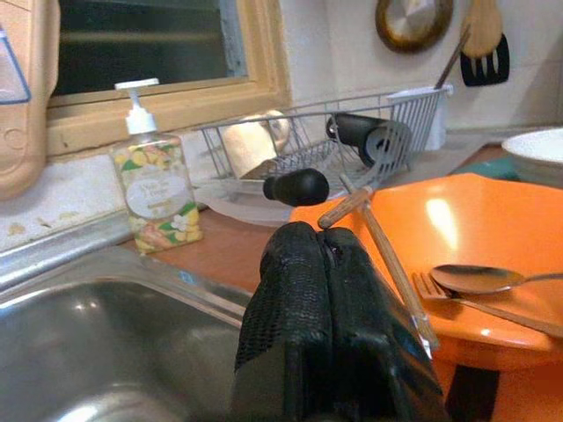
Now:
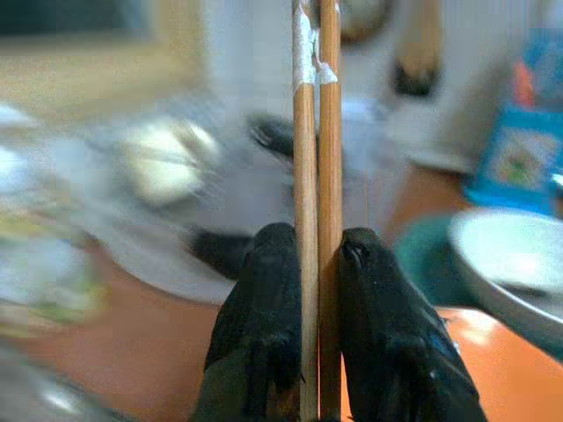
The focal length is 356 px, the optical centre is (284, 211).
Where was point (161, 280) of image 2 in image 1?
[242, 219]
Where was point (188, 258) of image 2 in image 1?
[264, 205]
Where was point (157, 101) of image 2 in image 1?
[248, 116]
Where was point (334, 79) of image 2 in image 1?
moved
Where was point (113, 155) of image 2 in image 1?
[213, 148]
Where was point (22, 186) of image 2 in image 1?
[147, 134]
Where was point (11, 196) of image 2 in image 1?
[141, 139]
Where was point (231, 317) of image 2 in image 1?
on the gripper
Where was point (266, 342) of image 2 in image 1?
on the gripper
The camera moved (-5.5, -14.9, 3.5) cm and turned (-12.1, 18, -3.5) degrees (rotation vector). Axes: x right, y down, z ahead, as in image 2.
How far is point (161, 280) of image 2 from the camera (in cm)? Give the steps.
In image 1: (242, 219)
Lens distortion: small
With the camera's turn undone = (242, 219) rotated by (12.1, -18, 3.5) degrees = (120, 133)
Parallax in y = 133 - 280 = -147 px
Pixels from centre = 133 - 211 = -78 px
Depth = (focal length * move down - pixels from centre * move ahead) / parallax = (356 * (-14.9) - (-78) * 3.5) / (-147) = (-5304.4 - (-273)) / (-147) = -5031.4 / (-147) = 34.2 cm
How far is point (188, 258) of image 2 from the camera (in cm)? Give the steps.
In image 1: (264, 205)
Lens distortion: small
With the camera's turn undone = (264, 205) rotated by (12.1, -18, 3.5) degrees = (146, 119)
Parallax in y = 119 - 258 = -139 px
Pixels from centre = 119 - 211 = -92 px
Depth = (focal length * move down - pixels from centre * move ahead) / parallax = (356 * (-14.9) - (-92) * 3.5) / (-139) = (-5304.4 - (-322)) / (-139) = -4982.4 / (-139) = 35.8 cm
